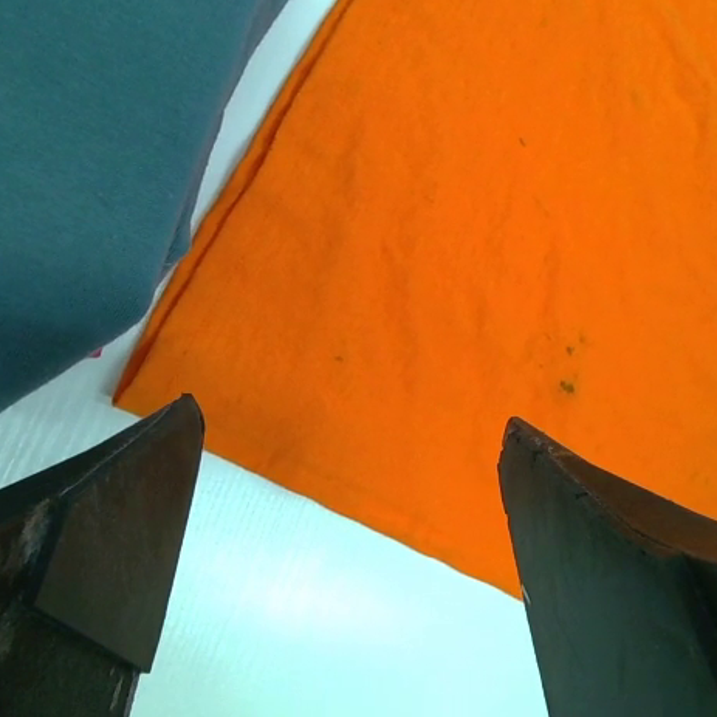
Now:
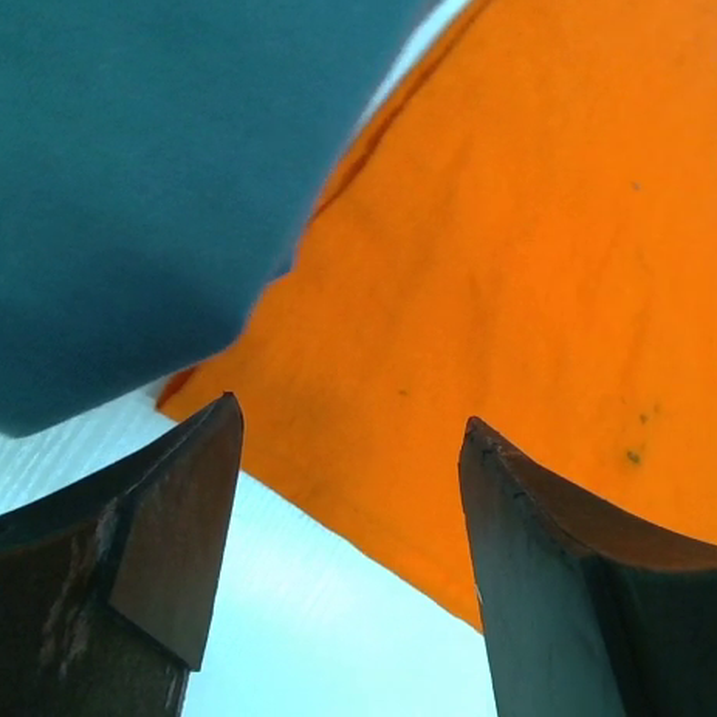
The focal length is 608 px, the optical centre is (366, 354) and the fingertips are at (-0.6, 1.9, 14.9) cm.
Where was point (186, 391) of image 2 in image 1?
[137, 384]
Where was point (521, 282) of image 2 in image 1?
[430, 244]
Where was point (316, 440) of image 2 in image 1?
[266, 412]
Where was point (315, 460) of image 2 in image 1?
[268, 430]
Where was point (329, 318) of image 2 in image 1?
[257, 302]
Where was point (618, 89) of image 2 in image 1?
[489, 57]
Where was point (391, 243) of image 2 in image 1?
[302, 227]
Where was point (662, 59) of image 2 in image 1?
[525, 24]
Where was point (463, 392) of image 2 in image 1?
[396, 350]
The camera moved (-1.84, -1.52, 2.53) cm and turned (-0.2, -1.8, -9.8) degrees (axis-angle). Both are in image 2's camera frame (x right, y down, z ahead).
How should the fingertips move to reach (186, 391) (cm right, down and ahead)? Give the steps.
In image 1: (137, 384)
Lens distortion: small
Without the rotation = (137, 384) rotated by (0.2, 1.8, 9.8) degrees = (157, 344)
Shift in y = 344 - 391 = -47 px
Pixels from centre = 344 - 354 = -10 px
Depth = (focal length * move down - pixels from centre * move ahead) / shift = (608 * (-1.52) - (-10) * 2.53) / (-47) = (-924.16 - (-25.3)) / (-47) = -898.86 / (-47) = 19.1 cm
Right of the camera = (x - centre x) * depth / focal length = (186 - 366) * 19.1 / 608 = -5.7 cm
Down from the camera = (y - centre y) * depth / focal length = (391 - 354) * 19.1 / 608 = 1.2 cm
From the fingertips = (right, down, depth) - fingertips = (-5.7, 1.2, 19.1) - (-0.6, 1.9, 14.9) = (-5.1, -0.7, 4.2) cm
Between the fingers? no
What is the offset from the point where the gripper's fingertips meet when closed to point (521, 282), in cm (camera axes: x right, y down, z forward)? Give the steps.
In image 1: (430, 244)
Lens distortion: small
Without the rotation = (430, 244) rotated by (0.2, 1.8, 9.8) degrees = (467, 256)
Shift in x = 467 - 521 = -54 px
Pixels from centre = 467 - 366 = 101 px
Depth = (focal length * move right - pixels from centre * move ahead) / shift = (608 * (-1.84) - 101 * 2.53) / (-54) = (-1118.72 - 255.53) / (-54) = -1374.25 / (-54) = 25.4 cm
Right of the camera = (x - centre x) * depth / focal length = (521 - 366) * 25.4 / 608 = 6.5 cm
Down from the camera = (y - centre y) * depth / focal length = (282 - 354) * 25.4 / 608 = -3.0 cm
From the fingertips = (right, down, depth) - fingertips = (6.5, -3.0, 25.4) - (-0.6, 1.9, 14.9) = (7.1, -4.9, 10.5) cm
Between the fingers? no
